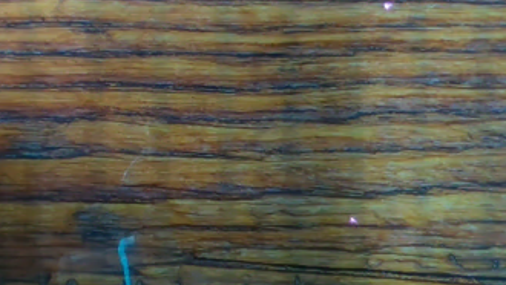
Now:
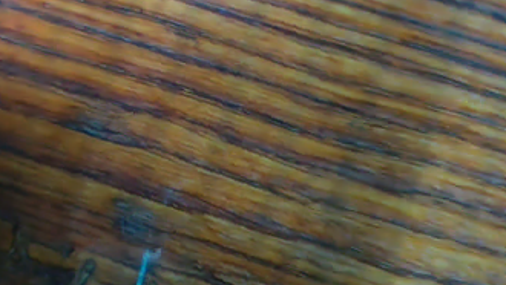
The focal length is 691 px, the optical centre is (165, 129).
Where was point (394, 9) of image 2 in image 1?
out of view
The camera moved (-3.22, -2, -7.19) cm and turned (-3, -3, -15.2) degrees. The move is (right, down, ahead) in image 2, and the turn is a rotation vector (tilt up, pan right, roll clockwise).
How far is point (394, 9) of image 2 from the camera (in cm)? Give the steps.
Same point in image 1: out of view, so can't triangulate
Depth by eye ≈ 48.7 cm
